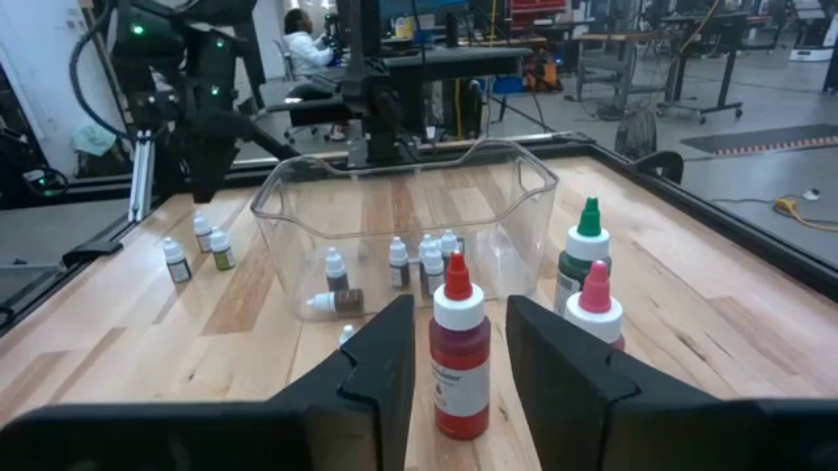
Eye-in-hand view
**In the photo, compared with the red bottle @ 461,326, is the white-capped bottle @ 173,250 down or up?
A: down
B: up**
B

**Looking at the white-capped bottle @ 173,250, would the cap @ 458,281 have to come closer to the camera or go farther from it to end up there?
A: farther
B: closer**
A

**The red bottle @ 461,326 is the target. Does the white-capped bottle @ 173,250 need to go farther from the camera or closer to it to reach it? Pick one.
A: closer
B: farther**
A

